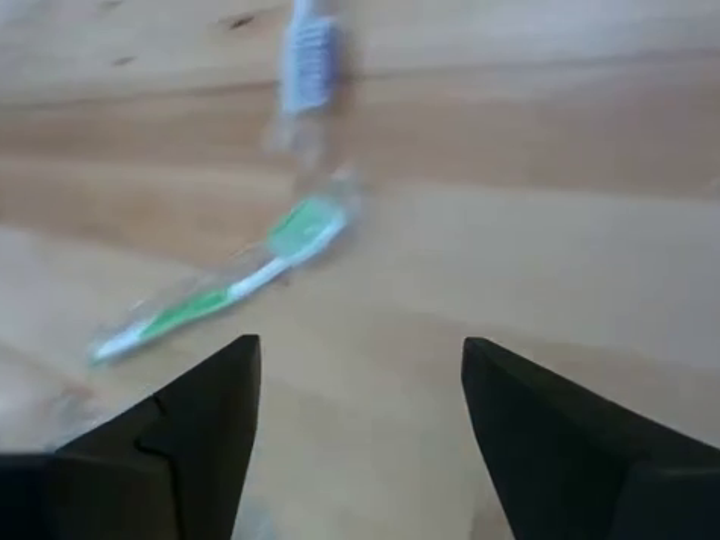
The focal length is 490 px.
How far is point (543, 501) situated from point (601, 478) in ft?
0.053

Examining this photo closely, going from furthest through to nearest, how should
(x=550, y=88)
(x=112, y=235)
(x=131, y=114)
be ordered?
(x=112, y=235), (x=131, y=114), (x=550, y=88)

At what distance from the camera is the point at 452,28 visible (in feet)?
0.494

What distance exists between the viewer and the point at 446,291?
0.539 ft

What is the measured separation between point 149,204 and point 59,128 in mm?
85

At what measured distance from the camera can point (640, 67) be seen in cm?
13.0

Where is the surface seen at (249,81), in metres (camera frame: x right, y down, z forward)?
(-0.044, -0.074, 0.191)

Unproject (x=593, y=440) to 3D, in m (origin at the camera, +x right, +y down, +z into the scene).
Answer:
(0.030, 0.022, 0.066)

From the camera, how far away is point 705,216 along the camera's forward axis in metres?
0.129

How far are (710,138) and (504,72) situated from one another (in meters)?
0.053

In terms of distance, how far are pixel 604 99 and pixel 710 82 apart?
0.072ft

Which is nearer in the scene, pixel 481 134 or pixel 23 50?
pixel 481 134

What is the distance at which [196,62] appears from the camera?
203 mm

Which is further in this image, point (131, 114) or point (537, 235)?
point (131, 114)

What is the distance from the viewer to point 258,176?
196 mm

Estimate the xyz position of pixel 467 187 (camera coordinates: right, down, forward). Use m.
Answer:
(0.033, -0.025, 0.156)

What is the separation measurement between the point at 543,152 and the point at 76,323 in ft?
0.879

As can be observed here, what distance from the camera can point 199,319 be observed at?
0.226 metres

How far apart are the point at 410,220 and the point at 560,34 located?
67 millimetres

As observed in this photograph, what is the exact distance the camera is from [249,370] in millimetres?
90

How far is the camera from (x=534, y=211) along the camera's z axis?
14.7 cm

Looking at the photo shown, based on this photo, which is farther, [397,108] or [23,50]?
[23,50]

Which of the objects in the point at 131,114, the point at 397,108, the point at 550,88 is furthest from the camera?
the point at 131,114
